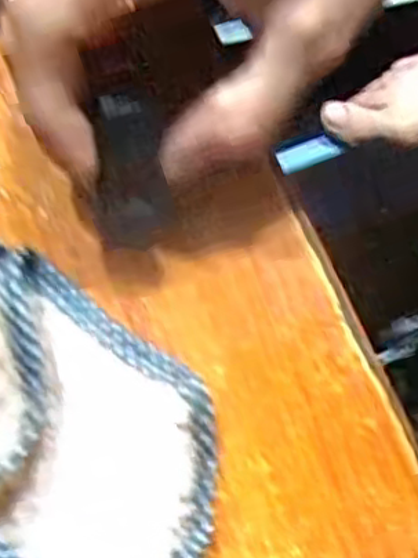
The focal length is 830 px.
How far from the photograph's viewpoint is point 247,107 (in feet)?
0.68

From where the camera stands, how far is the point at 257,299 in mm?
232

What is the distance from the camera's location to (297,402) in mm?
224

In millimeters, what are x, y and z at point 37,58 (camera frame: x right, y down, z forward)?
(-39, -51, 194)

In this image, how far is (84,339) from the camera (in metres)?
0.23

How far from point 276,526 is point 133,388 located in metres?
0.05

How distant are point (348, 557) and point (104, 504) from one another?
65mm

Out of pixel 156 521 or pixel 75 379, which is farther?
pixel 75 379

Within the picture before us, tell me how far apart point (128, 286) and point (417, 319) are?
1.543ft

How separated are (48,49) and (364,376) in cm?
11.6

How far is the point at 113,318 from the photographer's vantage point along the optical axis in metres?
0.23

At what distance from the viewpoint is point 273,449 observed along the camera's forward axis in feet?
0.73

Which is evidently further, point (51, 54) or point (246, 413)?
point (246, 413)

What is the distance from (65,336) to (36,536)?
0.05m

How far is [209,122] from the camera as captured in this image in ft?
0.69

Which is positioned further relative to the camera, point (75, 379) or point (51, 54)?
point (75, 379)

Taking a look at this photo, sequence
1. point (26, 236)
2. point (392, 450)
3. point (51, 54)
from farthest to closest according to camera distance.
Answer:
point (26, 236) → point (392, 450) → point (51, 54)

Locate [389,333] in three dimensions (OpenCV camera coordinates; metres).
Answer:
(0.147, 0.044, 0.669)

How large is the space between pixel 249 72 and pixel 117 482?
0.11 m

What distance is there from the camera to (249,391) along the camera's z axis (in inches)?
8.88

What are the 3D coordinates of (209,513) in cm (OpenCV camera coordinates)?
(0.0, 6.1, 21.7)

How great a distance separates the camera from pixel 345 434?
0.22 meters

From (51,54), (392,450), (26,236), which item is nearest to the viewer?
(51,54)
